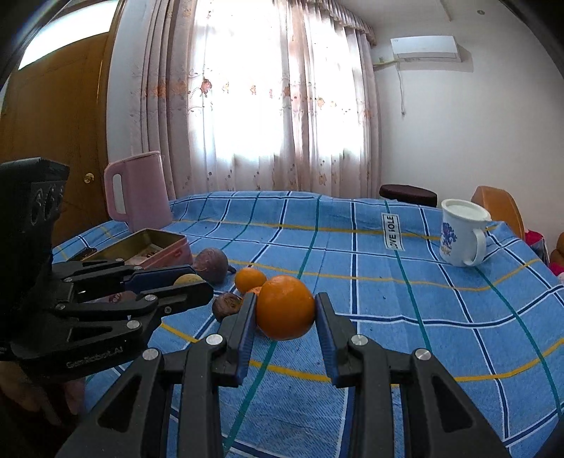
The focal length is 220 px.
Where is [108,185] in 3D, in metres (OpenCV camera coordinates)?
(-0.453, -0.147, 0.404)

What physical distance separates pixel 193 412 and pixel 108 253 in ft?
1.322

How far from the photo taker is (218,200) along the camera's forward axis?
1.814 ft

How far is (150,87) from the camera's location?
2.452 ft

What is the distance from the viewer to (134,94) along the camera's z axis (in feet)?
2.314

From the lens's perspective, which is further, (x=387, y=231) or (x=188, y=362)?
(x=387, y=231)

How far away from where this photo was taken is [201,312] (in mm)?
231

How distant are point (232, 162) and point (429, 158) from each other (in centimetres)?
204.6

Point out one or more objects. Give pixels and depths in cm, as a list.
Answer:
- tablecloth [458, 317]: 18.3 cm
- orange [284, 307]: 10.5 cm
- dark wrinkled fruit [227, 305]: 20.9 cm

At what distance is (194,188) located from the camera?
1132 millimetres

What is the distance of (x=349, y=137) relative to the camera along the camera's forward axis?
1.908m

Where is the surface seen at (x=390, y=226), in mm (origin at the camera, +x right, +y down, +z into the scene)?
(209, -33, 391)

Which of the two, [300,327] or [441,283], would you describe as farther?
[441,283]

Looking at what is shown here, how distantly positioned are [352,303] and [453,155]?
94.99 inches

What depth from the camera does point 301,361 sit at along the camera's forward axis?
0.553ft

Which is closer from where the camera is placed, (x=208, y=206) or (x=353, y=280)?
(x=353, y=280)

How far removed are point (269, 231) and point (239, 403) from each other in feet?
1.163

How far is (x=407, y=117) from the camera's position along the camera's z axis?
1857mm
